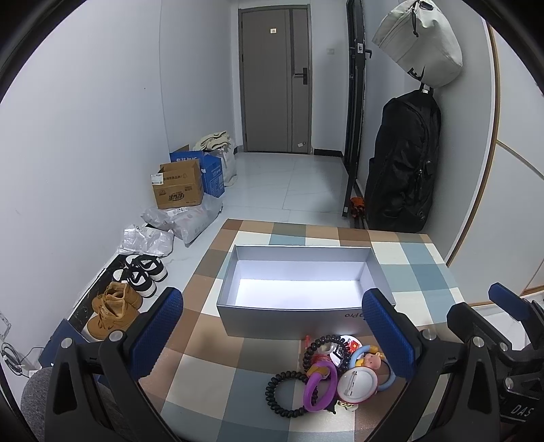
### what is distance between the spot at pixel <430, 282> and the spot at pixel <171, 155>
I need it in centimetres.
143.5 cm

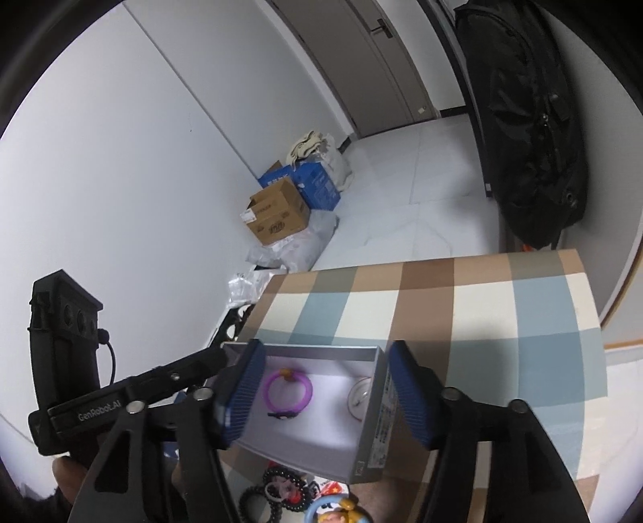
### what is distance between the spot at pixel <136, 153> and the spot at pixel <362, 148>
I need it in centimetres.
177.6 cm

